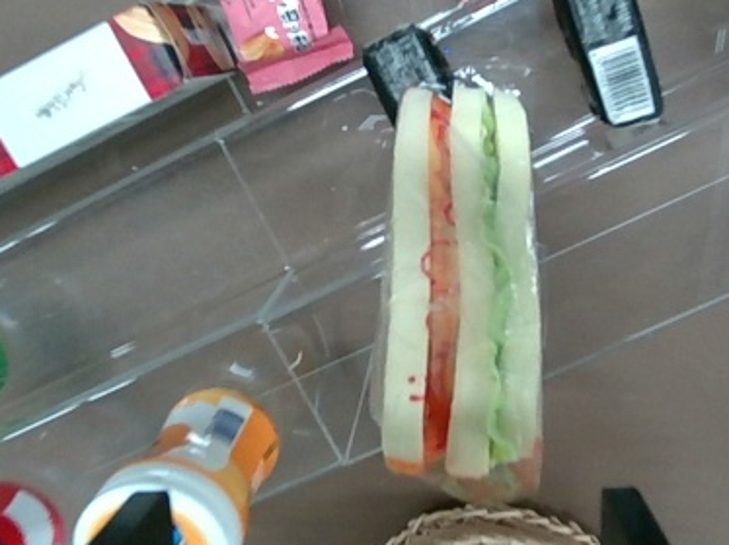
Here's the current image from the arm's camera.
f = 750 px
Measured from the camera, the surface at 381,248 is 18.3 inches away.
In camera coordinates, the surface at 394,96 has a depth of 11.9 inches.
In this image, the depth of the surface at 429,298 is roughly 9.5 inches.
Measured point to point, the surface at 4,339 and the surface at 648,438 are 16.7 inches apart.
The surface at 669,215 lies at a distance from the surface at 429,298 of about 10.1 inches.
As for the surface at 4,339 and the surface at 669,215, the farther away is the surface at 4,339.
From where the picture was taken, the surface at 546,88 is about 16.7 inches away.
The scene depth at the surface at 648,438 is 18.8 inches.
